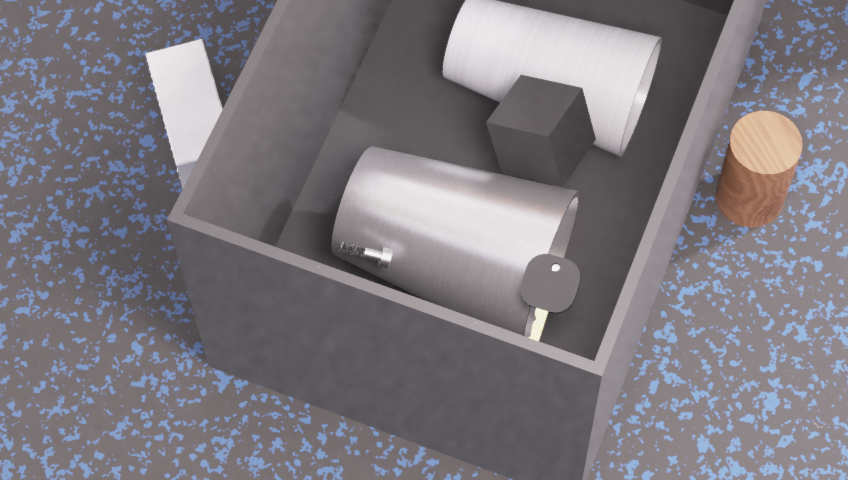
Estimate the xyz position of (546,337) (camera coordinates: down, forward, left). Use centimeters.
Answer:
(5.0, 102.2, -6.3)

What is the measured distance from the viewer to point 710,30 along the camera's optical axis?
3.610ft

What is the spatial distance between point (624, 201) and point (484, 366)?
212 millimetres

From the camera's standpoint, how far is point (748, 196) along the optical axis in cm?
102.1

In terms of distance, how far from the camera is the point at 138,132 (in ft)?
3.542

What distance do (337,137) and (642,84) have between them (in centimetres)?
16.6

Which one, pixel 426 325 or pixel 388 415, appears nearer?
pixel 426 325

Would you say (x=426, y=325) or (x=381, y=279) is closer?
(x=426, y=325)

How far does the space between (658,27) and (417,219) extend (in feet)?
0.705

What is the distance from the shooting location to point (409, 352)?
894mm

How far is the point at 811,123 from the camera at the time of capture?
42.44 inches

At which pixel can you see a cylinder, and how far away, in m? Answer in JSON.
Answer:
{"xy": [758, 168], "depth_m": 0.998}

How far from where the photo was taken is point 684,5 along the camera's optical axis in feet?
3.634

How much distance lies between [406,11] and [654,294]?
0.221 m

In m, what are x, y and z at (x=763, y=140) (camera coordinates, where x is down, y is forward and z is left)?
(-0.050, 1.005, -0.171)

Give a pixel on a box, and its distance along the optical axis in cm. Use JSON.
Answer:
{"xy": [185, 100], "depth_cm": 104.9}

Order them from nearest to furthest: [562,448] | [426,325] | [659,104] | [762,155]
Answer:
[426,325]
[562,448]
[762,155]
[659,104]

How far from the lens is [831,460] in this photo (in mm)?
995

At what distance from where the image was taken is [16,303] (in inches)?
40.81
